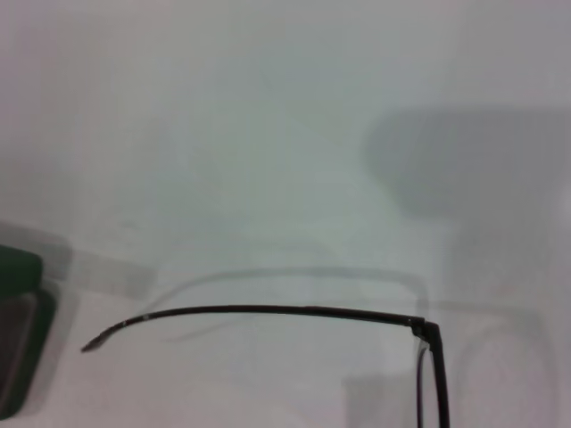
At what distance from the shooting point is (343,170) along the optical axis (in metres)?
0.280

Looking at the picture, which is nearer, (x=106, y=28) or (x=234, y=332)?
(x=234, y=332)

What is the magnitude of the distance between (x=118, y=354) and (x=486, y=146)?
0.212 meters

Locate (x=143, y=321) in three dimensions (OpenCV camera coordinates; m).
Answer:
(-0.076, 0.054, 0.277)

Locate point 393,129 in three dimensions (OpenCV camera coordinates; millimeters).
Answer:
(53, -44, 280)

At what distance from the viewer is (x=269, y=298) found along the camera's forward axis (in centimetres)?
27.0

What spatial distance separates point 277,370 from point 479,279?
0.105m

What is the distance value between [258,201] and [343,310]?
0.072m

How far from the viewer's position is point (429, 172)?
27.1 cm

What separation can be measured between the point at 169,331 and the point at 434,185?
5.96 inches

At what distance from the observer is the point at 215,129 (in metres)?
0.300

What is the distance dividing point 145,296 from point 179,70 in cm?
13.0

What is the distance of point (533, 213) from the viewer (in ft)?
0.848

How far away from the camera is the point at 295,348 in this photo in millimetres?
261

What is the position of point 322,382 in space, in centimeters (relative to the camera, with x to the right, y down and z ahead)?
(1.5, 7.8, 25.4)

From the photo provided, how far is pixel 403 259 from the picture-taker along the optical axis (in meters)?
0.262

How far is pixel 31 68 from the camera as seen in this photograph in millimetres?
331

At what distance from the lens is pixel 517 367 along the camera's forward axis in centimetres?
24.3

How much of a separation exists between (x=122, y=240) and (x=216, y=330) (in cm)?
7.3
